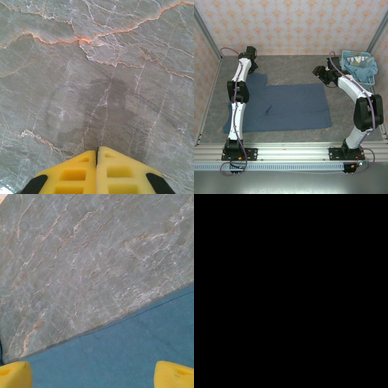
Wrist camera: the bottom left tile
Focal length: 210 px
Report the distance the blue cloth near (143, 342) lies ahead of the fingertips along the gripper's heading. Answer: 11.2 cm.
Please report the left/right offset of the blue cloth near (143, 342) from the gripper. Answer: 5.6 cm to the right.
